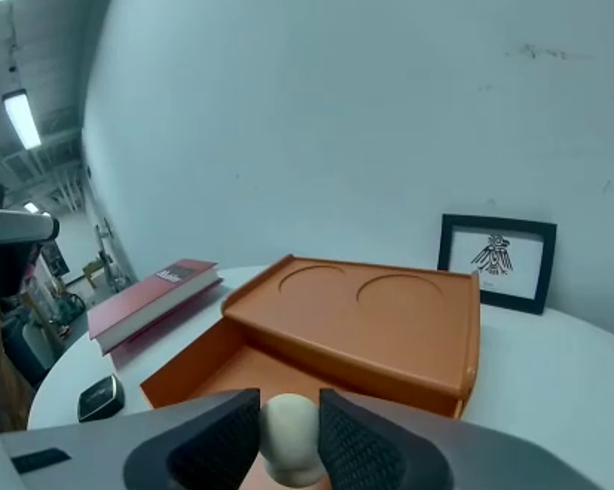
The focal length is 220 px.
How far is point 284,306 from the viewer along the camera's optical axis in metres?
0.229

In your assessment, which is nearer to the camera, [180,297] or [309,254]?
[180,297]

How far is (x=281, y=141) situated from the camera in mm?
428

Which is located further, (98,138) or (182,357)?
(98,138)

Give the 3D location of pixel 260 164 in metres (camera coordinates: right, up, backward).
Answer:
(-0.098, 0.179, -0.481)

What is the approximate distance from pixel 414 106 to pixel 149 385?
453 mm

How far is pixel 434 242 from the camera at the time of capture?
32.3 cm

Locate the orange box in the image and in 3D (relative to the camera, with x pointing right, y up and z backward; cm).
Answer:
(364, 315), at (5.3, -6.2, -19.2)

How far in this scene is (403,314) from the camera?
0.182 m

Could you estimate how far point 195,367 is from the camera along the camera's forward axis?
0.669 ft

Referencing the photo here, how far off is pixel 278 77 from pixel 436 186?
0.329 meters

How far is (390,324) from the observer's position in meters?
0.174

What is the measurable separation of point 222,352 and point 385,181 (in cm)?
33.2

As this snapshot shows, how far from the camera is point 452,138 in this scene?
0.860 feet

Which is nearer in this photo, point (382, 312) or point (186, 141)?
point (382, 312)

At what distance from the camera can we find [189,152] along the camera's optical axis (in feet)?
2.072

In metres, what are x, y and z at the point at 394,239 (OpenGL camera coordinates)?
(0.144, 0.011, -0.364)

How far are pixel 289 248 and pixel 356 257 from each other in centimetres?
16.9
